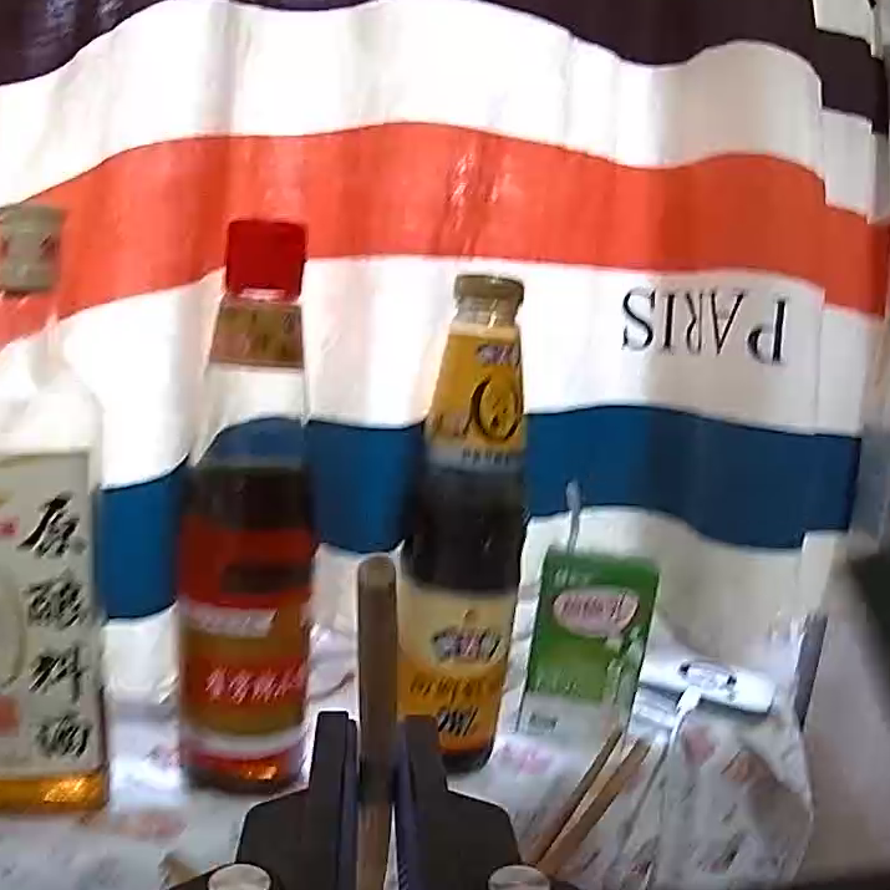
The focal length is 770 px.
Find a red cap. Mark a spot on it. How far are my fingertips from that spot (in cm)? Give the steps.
Where the fingertips would meet: at (362, 737), depth ≈ 13.1 cm
Red cap: at (265, 259), depth ≈ 29.7 cm
Ahead = object depth − fingertip depth = 29.7 − 13.1 = 16.6 cm
Right of the fingertips ≈ -4.0 cm
Down from the fingertips ≈ -14.9 cm
Distance = √(ahead² + right² + down²) = √(16.6² + (-4.0)² + (-14.9)²) = 22.7 cm
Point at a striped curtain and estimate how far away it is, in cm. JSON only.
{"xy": [245, 81], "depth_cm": 30.0}
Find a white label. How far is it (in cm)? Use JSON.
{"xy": [21, 566], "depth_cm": 27.2}
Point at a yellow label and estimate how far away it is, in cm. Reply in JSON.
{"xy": [456, 655], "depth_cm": 35.4}
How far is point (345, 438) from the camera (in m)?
0.35
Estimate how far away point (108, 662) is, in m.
0.34
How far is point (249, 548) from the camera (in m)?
0.32
